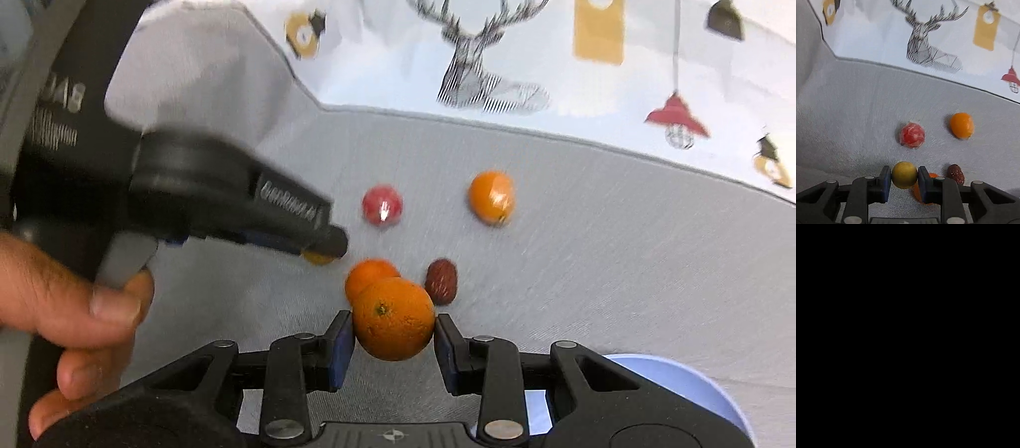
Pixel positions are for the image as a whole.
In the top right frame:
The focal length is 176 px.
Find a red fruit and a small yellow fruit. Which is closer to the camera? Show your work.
Red fruit: pixel (912, 134), depth: about 21.7 cm
Small yellow fruit: pixel (904, 175), depth: about 13.7 cm
Depths: 13.7 < 21.7
Answer: small yellow fruit
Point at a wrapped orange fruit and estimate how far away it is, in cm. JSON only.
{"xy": [961, 125], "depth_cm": 24.6}
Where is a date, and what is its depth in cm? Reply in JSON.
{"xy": [955, 174], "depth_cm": 21.2}
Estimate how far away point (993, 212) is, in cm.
6.2
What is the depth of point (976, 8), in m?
0.321
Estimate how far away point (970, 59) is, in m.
0.360
